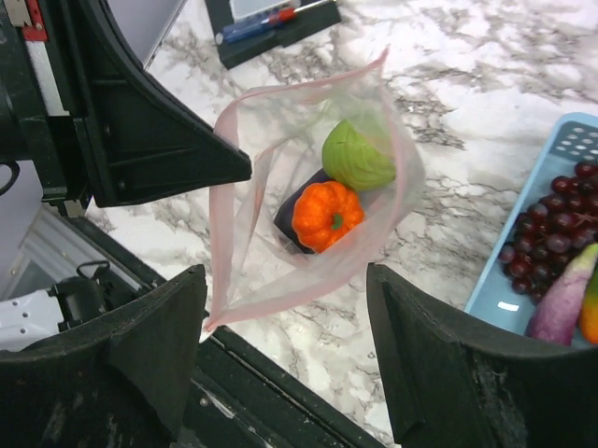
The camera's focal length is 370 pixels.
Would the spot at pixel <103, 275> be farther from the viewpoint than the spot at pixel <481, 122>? yes
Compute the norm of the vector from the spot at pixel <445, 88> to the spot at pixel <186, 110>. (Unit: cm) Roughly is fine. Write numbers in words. forty-one centimetres
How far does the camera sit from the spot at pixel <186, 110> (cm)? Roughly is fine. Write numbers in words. twenty centimetres
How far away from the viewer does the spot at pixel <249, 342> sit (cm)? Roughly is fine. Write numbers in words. fifty-two centimetres
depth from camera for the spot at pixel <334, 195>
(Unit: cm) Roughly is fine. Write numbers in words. forty centimetres
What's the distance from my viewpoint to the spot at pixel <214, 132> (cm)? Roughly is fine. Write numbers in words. twenty-one centimetres
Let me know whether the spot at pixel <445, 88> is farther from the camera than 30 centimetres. yes
